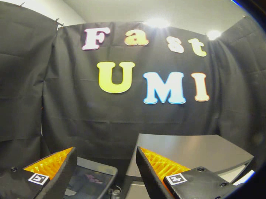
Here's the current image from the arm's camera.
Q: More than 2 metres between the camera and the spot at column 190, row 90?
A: no
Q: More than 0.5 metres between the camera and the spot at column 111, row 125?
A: yes
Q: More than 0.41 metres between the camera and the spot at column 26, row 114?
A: yes
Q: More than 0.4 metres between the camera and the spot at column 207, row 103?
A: yes
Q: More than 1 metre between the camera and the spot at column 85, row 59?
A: no
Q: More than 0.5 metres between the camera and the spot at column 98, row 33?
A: yes
